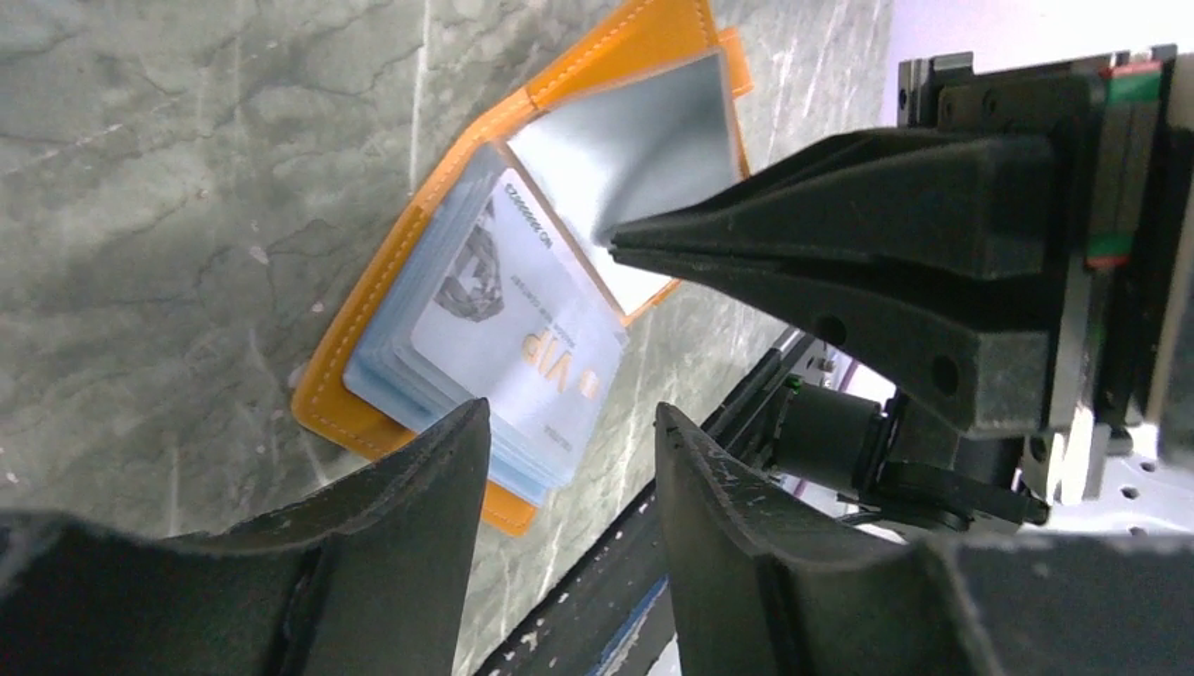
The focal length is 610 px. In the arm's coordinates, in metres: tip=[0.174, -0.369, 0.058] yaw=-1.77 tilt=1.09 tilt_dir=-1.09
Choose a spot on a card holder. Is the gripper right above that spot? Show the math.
Card holder: at (656, 34)
Going straight down, the gripper lands at: (494, 391)
Offset right in the image ≈ 0.046 m
Offset up in the image ≈ 0.092 m
Image right, in the arm's axes = (cos(yaw), sin(yaw)) = (cos(-1.77), sin(-1.77)) = (-0.198, -0.980)
Image up, in the arm's axes = (-sin(yaw), cos(yaw)) = (0.980, -0.198)
Move = offset right × image right + offset up × image up = 0.046 × (-0.198, -0.980) + 0.092 × (0.980, -0.198) = (0.081, -0.063) m
New position = tip + move = (0.174, -0.369) + (0.081, -0.063) = (0.255, -0.432) m
Distance to move = √(0.081² + (-0.063)²) = 0.103 m
Lined up (within 0.02 m)? 0.103 ≥ 0.02, so no
